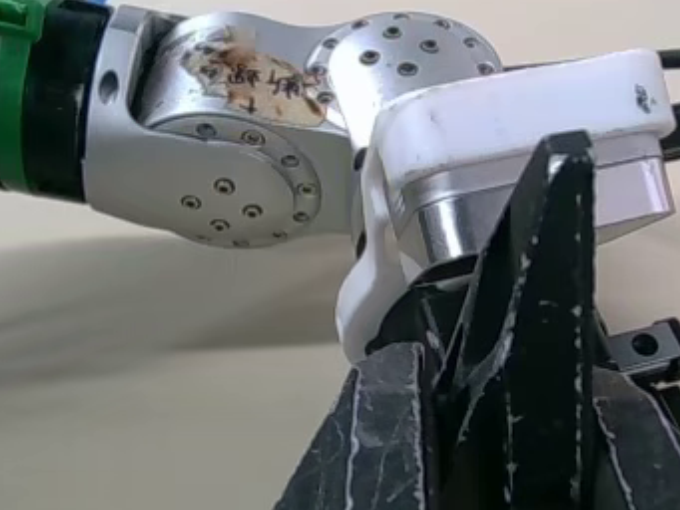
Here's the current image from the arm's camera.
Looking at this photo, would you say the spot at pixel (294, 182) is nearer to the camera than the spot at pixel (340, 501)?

no

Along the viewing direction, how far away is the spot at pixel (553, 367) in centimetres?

around 6.5 cm

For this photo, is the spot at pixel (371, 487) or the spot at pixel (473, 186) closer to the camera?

the spot at pixel (371, 487)

